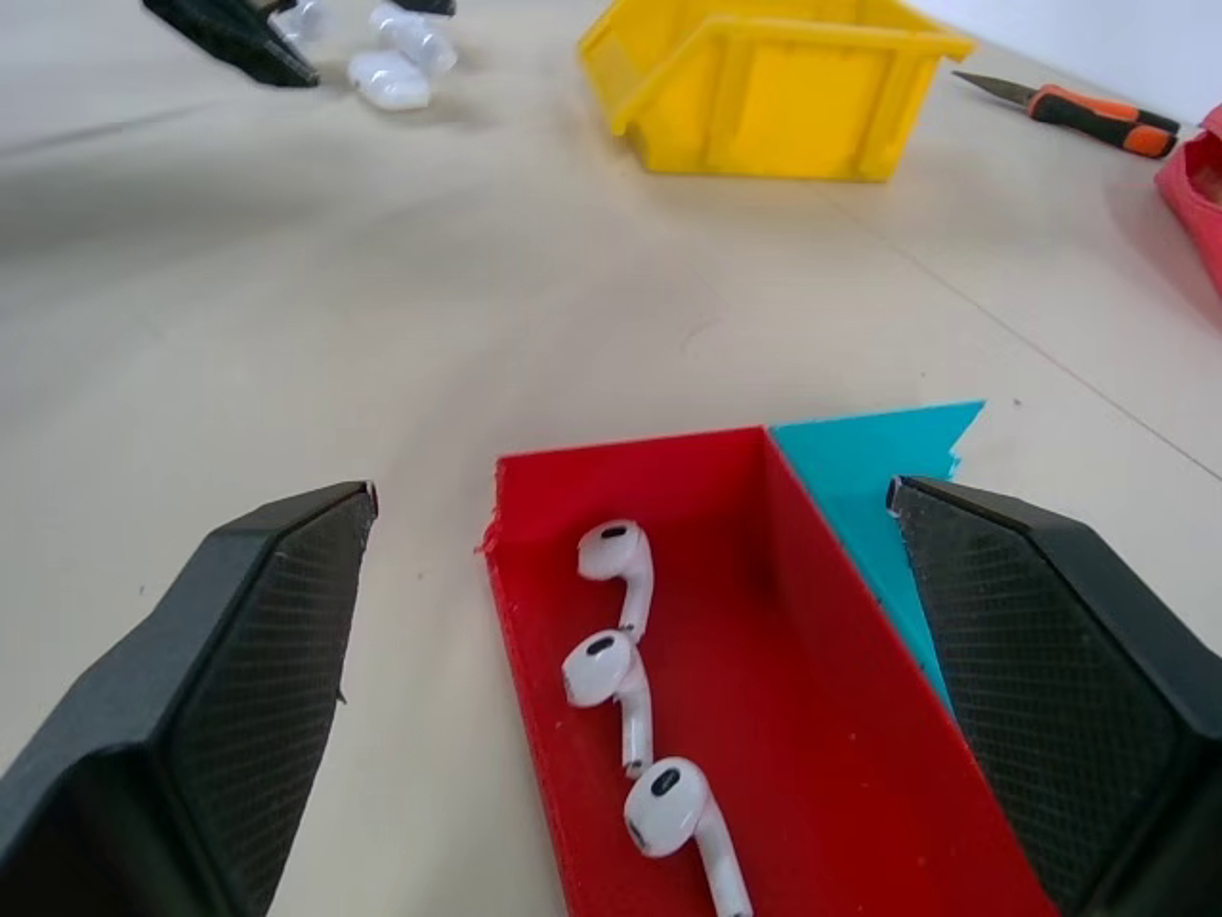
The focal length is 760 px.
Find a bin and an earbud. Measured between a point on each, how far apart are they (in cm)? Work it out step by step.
Bin: at (718, 86), depth ≈ 36.9 cm
Earbud: at (604, 669), depth ≈ 17.7 cm
Gap across the image ≈ 23.8 cm
Depth gap = 36.9 − 17.7 = 19.2 cm
Straight-line distance = √(gap across the image² + depth gap²) = √(23.8² + 19.2²) = 30.6 cm
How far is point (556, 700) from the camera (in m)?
0.18
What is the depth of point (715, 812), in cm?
15.6
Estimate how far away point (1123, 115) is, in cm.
56.4
